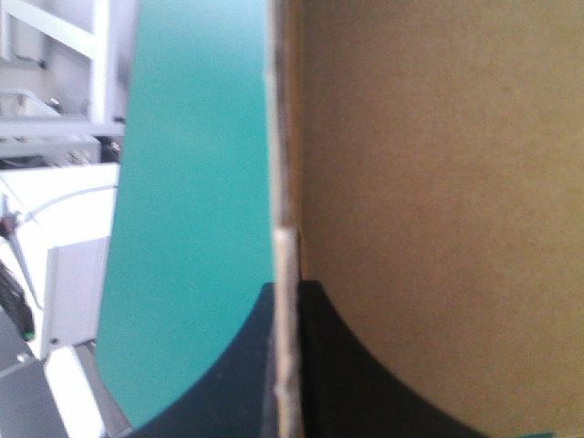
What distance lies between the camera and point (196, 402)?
0.067 meters

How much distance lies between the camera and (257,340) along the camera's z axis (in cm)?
8.6

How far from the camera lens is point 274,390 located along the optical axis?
2.81 inches

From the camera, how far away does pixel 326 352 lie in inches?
3.23

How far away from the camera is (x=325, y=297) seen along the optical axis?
10.6 cm

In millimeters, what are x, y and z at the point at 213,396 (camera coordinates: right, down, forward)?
(-11, 30, 69)

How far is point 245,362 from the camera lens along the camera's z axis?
79mm

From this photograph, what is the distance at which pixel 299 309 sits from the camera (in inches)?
3.96

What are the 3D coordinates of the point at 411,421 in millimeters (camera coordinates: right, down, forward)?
(16, 30, 61)

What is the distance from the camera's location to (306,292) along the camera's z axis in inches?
4.22

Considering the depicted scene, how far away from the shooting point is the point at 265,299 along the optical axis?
0.340 ft
